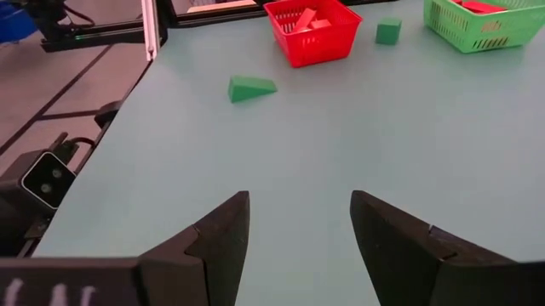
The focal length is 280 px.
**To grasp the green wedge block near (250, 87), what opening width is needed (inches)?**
about 1.2 in

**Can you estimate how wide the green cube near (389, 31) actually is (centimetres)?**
about 3.2 cm

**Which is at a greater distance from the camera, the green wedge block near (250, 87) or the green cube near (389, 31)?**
the green cube

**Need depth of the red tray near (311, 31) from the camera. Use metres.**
about 0.362 m

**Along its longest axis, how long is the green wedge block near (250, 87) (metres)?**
about 0.060 m

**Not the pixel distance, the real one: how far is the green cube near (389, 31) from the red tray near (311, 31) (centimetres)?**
about 13.6 cm

